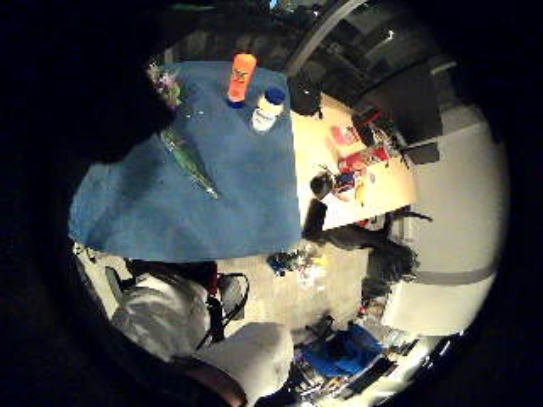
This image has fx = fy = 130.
which nearer the spot at x=287, y=206 or the spot at x=156, y=165 - the spot at x=156, y=165
Distance (the spot at x=165, y=138, the spot at x=287, y=206) - 0.33 m
the spot at x=274, y=224 observed depth - 0.31 m
the spot at x=165, y=138 observed depth - 0.22 m
3D dist the spot at x=335, y=155 to the spot at x=241, y=243 - 0.41 m
camera range to the spot at x=335, y=155 - 0.44 m
distance from camera to the spot at x=241, y=243 - 0.28 m
the spot at x=265, y=248 observed depth - 0.30 m
